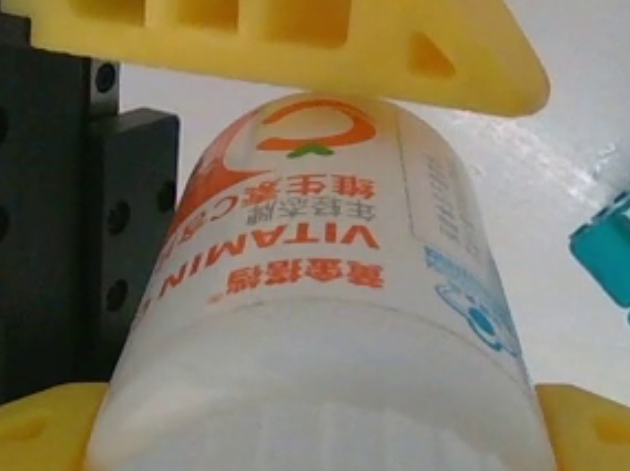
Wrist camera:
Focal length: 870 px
Give me the depth of pixel column 200, row 396.
Answer:
7.0cm
Give me the depth of the white vitamin bottle at column 310, row 319.
Answer:
7.3cm
Give me the depth of pixel column 352, row 102.
Answer:
11.4cm
Give me the depth of pixel column 345, row 381.
Answer:
6.9cm
